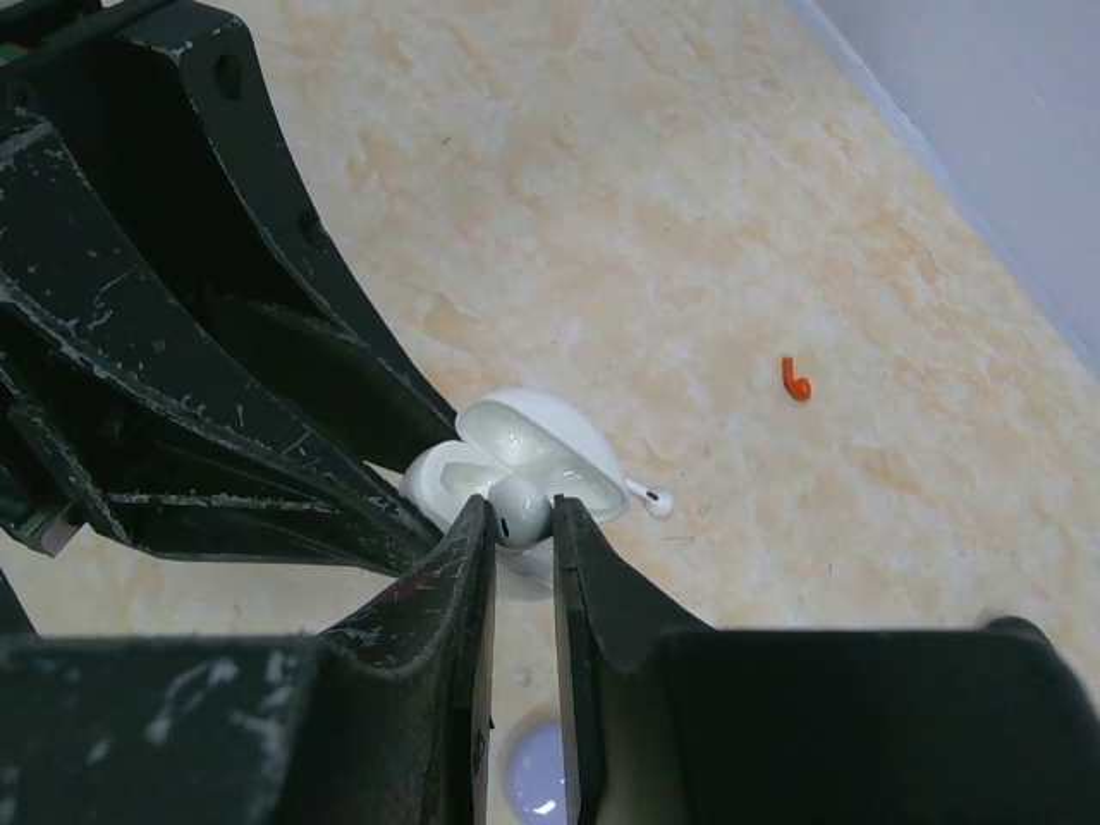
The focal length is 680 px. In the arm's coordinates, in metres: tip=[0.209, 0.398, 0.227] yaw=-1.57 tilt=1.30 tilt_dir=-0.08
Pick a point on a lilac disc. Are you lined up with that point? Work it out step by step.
Lilac disc: at (537, 760)
Spot straight below the gripper: (532, 509)
Offset right in the picture ≈ 0.061 m
Offset up in the picture ≈ -0.062 m
Picture right, in the arm's axes = (cos(yaw), sin(yaw)) = (cos(-1.57), sin(-1.57)) = (0.001, -1.000)
Picture up, in the arm's axes = (-sin(yaw), cos(yaw)) = (1.000, 0.001)
Move = offset right × picture right + offset up × picture up = 0.061 × (0.001, -1.000) + (-0.062) × (1.000, 0.001) = (-0.062, -0.061) m
Goal = tip + move = (0.209, 0.398) + (-0.062, -0.061) = (0.147, 0.337) m
Distance to move = √((-0.062)² + (-0.061)²) = 0.087 m
Lined up (within 0.02 m)? 0.087 ≥ 0.02, so no
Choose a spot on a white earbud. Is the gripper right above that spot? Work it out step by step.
White earbud: at (521, 506)
Spot straight below the gripper: (532, 509)
Offset right in the picture ≈ -0.003 m
Offset up in the picture ≈ 0.001 m
Picture right, in the arm's axes = (cos(yaw), sin(yaw)) = (cos(-1.57), sin(-1.57)) = (0.001, -1.000)
Picture up, in the arm's axes = (-sin(yaw), cos(yaw)) = (1.000, 0.001)
Move = offset right × picture right + offset up × picture up = -0.003 × (0.001, -1.000) + 0.001 × (1.000, 0.001) = (0.001, 0.003) m
Goal = tip + move = (0.209, 0.398) + (0.001, 0.003) = (0.210, 0.401) m
Distance to move = √(0.001² + 0.003²) = 0.003 m
Lined up (within 0.02 m)? 0.003 < 0.02, so yes
